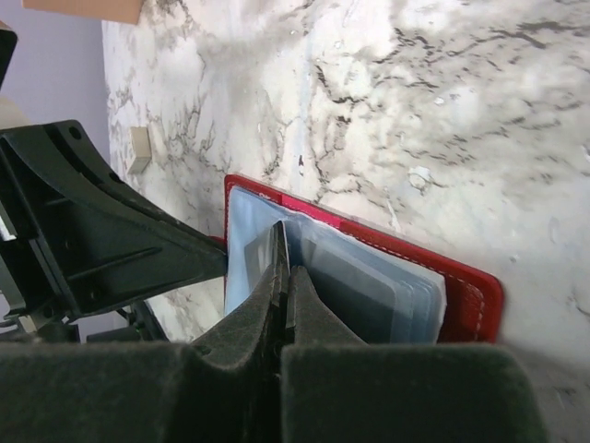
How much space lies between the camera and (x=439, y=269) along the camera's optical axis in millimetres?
108

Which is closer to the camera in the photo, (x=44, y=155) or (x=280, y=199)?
(x=280, y=199)

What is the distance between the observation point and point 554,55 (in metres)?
0.080

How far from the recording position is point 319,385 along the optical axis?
0.103ft

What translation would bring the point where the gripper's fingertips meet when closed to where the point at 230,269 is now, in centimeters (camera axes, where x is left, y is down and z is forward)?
(3.3, 0.6, 6.6)

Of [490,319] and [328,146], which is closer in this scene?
[490,319]

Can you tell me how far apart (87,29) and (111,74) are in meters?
0.110

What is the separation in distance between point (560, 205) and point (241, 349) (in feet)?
0.233

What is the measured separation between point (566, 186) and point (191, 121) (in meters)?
0.236

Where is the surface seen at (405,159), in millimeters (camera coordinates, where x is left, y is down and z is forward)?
(-32, -18, 116)

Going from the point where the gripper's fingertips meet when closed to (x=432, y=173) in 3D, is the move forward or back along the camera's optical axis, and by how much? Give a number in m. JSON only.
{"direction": "back", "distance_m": 0.041}

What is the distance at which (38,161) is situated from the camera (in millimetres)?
192

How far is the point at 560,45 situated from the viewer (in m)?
0.079

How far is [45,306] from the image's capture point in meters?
0.203

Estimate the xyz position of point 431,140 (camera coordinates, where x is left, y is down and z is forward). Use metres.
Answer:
(-0.037, -0.022, 0.108)

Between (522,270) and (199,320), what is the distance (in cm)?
25.5

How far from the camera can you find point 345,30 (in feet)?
0.436

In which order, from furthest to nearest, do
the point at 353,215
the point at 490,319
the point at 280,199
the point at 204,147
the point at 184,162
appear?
the point at 184,162
the point at 204,147
the point at 280,199
the point at 353,215
the point at 490,319

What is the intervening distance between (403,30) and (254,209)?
0.101 m

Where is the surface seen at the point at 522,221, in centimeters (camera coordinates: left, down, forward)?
(-5.1, 0.0, 8.8)

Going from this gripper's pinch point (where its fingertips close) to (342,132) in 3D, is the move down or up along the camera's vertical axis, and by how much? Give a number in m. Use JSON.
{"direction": "up", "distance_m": 0.051}

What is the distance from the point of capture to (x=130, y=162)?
15.40 inches

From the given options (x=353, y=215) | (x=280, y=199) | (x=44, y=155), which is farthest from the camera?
(x=44, y=155)

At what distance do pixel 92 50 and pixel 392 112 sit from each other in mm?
600

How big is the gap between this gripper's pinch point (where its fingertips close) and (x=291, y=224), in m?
0.021

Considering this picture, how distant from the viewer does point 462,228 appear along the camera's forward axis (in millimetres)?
102

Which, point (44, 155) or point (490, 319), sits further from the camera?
point (44, 155)
